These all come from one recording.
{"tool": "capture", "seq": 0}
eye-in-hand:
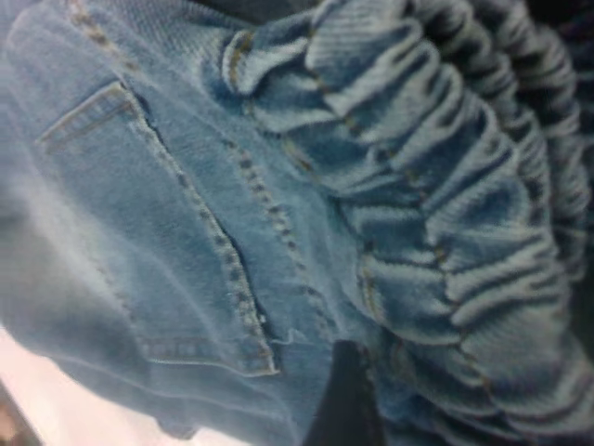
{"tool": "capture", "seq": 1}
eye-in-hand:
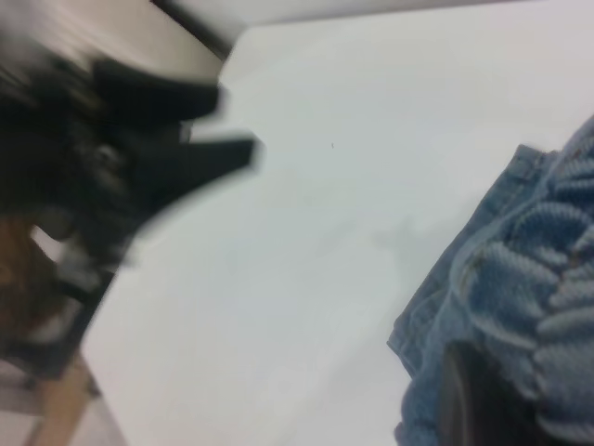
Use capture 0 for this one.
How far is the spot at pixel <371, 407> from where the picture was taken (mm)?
93 millimetres
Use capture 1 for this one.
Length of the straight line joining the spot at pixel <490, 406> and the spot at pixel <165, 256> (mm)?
822 millimetres
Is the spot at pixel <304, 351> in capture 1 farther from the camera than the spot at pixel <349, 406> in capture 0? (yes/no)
yes
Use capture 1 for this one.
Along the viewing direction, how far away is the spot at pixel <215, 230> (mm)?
804 millimetres
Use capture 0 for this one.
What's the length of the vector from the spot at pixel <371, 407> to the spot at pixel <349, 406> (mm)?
4 millimetres
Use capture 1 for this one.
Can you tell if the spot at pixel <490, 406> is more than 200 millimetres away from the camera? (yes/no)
no
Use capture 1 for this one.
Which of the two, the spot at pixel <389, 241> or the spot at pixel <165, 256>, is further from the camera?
the spot at pixel <165, 256>
